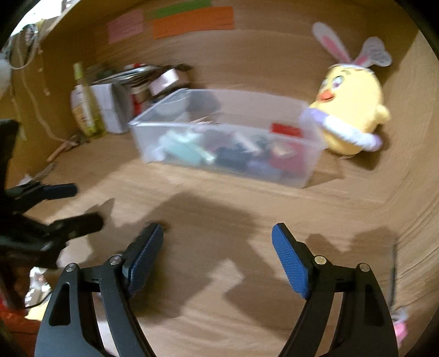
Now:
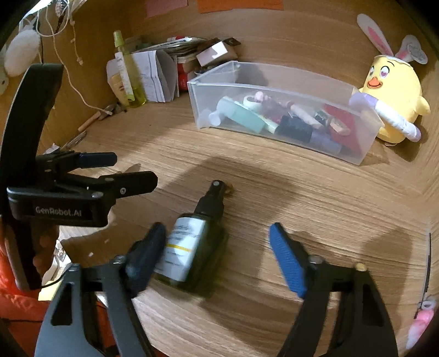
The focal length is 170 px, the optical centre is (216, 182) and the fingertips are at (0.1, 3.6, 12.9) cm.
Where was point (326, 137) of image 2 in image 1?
[264, 164]
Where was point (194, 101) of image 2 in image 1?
[138, 140]
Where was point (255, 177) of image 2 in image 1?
[188, 211]
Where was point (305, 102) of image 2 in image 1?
[245, 130]
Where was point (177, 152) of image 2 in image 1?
[126, 188]
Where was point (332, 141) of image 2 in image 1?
[271, 167]
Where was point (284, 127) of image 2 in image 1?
[219, 159]
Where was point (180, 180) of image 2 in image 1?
[127, 217]
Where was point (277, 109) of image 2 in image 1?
[218, 139]
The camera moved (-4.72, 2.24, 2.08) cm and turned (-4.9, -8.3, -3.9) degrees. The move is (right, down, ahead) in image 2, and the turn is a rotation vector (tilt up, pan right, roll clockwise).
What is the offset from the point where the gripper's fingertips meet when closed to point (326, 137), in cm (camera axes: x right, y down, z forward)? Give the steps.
In image 1: (264, 164)
Lens distortion: too large to triangulate
Depth ≈ 17.3 cm
Right of the camera ≈ 13.6 cm
Down from the camera ≈ -5.6 cm
Offset = (right, down, depth) - fingertips = (13.6, -5.6, 17.3) - (0.1, 3.6, 12.9) = (13.5, -9.2, 4.4) cm
Between the fingers? no
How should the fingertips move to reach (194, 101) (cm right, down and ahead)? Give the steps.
In image 1: (138, 140)
Lens distortion: too large to triangulate
Depth ≈ 22.0 cm
Right of the camera ≈ -3.1 cm
Down from the camera ≈ -11.5 cm
Offset = (right, down, depth) - fingertips = (-3.1, -11.5, 22.0) - (0.1, 3.6, 12.9) = (-3.2, -15.1, 9.1) cm
Between the fingers? no
